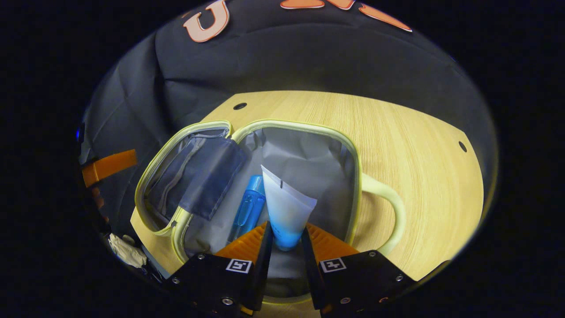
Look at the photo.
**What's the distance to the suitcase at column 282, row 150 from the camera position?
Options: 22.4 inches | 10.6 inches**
10.6 inches

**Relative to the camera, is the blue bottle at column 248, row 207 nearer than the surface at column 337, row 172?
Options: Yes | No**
Yes

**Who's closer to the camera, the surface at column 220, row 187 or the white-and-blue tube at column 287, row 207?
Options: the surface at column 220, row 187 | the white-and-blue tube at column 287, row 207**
the white-and-blue tube at column 287, row 207

